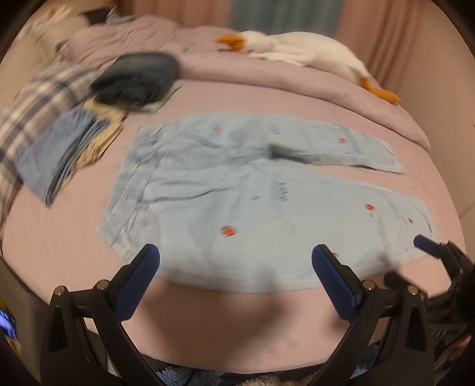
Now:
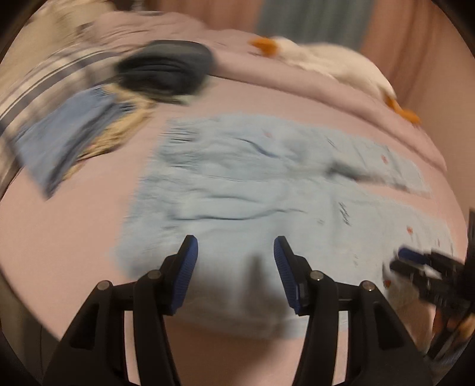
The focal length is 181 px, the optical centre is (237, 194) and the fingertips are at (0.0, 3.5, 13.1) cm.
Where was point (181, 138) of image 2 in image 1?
[145, 143]
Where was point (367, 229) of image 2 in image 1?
[308, 204]
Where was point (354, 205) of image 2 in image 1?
[296, 184]
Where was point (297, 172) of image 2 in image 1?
[237, 159]
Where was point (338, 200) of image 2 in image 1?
[277, 180]
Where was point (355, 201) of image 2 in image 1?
[297, 180]
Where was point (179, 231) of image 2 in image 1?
[144, 210]
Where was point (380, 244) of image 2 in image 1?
[324, 216]
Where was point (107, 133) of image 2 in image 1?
[90, 148]
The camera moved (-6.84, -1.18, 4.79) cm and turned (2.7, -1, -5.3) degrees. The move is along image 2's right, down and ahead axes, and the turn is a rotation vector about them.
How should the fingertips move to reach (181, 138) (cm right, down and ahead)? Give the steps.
In image 1: (145, 143)
Lens distortion: too large to triangulate
Depth by eye ≈ 25.6 cm
Right of the camera ≈ -8.5 cm
Down from the camera ≈ -8.4 cm
From the fingertips = (right, down, depth) − fingertips = (-8.5, -8.4, 25.6) − (0.0, 3.5, 13.1) = (-8.5, -11.9, 12.5) cm
Between the fingers? no
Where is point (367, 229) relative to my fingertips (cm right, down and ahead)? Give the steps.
In image 1: (308, 204)
Lens distortion: too large to triangulate
Depth by eye ≈ 18.7 cm
Right of the camera ≈ 16.9 cm
Down from the camera ≈ 4.6 cm
From the fingertips = (right, down, depth) − fingertips = (16.9, 4.6, 18.7) − (0.0, 3.5, 13.1) = (16.9, 1.1, 5.6) cm
Between the fingers? no
